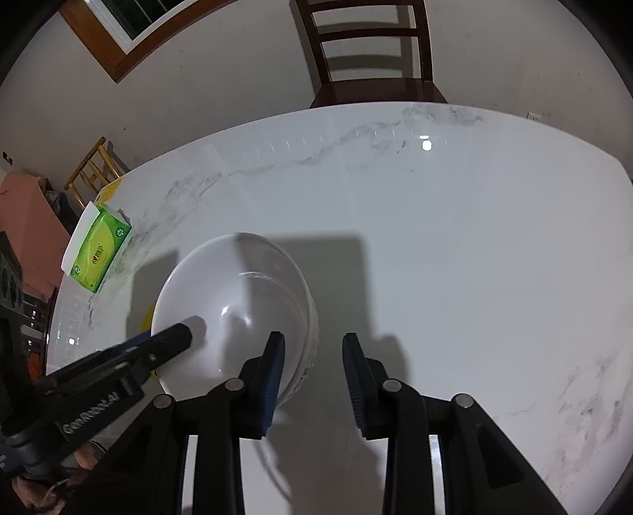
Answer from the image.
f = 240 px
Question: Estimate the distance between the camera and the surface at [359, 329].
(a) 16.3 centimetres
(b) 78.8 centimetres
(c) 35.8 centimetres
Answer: (a) 16.3 centimetres

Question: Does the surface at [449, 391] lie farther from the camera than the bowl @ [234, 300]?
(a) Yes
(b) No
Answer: (b) No

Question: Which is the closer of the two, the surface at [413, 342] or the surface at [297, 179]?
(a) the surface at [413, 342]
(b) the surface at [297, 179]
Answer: (a) the surface at [413, 342]

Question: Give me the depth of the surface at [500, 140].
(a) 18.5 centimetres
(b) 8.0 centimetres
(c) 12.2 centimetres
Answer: (a) 18.5 centimetres

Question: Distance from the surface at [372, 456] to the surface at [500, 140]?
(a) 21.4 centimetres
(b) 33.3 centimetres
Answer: (b) 33.3 centimetres

